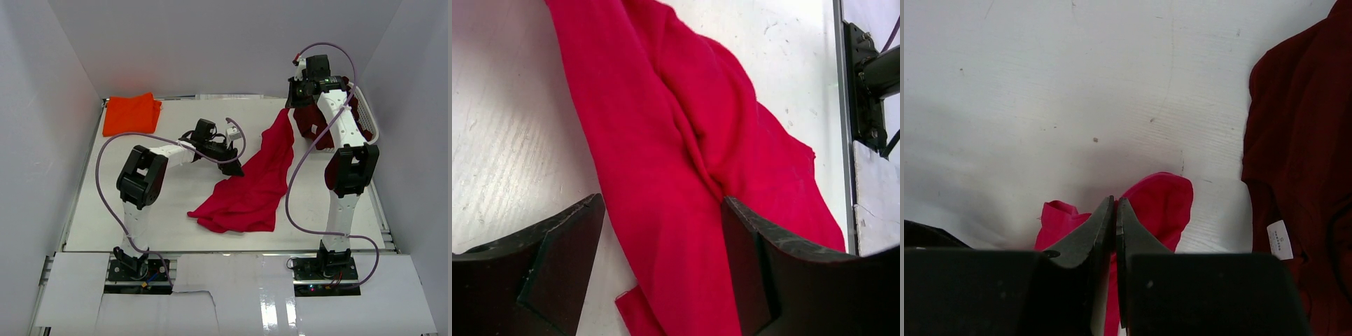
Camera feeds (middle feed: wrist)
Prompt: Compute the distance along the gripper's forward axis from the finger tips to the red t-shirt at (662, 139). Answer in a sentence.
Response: The axial distance from the jaws to the red t-shirt at (662, 139) is 59 millimetres.

